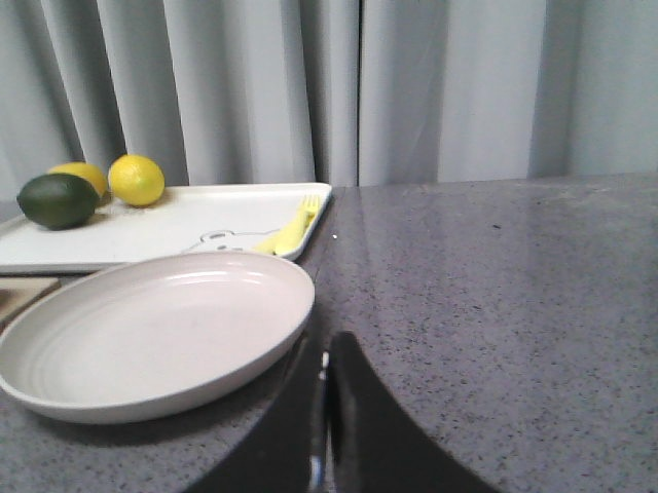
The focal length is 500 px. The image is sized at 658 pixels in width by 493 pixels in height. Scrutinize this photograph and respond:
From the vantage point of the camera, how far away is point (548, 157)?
2.243ft

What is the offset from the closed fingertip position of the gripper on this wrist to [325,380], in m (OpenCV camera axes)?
(-0.003, -0.006, -0.026)

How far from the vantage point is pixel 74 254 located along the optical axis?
1.703ft

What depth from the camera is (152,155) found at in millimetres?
762

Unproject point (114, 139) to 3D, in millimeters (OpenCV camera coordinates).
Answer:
(-318, -144, 769)

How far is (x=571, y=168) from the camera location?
689 mm

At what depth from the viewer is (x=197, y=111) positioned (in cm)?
70.3

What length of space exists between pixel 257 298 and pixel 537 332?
19.4cm

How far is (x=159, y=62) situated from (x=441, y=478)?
75.7 centimetres

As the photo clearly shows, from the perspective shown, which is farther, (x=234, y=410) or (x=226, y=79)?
(x=226, y=79)

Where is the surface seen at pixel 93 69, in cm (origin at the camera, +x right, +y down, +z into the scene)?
(-32.9, -23.4, 72.3)

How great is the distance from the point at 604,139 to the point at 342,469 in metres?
0.70

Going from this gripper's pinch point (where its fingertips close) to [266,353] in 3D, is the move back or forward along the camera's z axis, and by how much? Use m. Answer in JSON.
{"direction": "forward", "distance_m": 0.151}

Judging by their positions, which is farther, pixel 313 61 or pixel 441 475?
pixel 313 61

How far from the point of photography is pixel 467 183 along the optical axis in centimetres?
67.2

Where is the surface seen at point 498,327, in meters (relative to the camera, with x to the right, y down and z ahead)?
(0.111, 0.060, 0.329)

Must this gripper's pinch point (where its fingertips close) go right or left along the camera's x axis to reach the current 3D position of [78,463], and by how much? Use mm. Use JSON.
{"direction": "left", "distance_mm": 121}

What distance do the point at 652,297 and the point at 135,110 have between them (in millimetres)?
664

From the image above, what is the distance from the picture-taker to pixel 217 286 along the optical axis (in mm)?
406

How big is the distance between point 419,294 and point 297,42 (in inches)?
16.66

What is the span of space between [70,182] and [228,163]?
226 millimetres

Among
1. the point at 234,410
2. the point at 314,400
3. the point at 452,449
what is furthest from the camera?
the point at 234,410

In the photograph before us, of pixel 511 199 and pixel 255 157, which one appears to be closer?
pixel 511 199

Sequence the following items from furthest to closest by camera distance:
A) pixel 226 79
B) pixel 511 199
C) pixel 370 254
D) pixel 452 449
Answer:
pixel 226 79, pixel 511 199, pixel 370 254, pixel 452 449

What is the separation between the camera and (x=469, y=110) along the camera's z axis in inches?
26.24

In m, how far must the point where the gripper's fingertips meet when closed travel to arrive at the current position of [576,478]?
0.15

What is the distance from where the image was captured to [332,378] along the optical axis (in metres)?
0.09
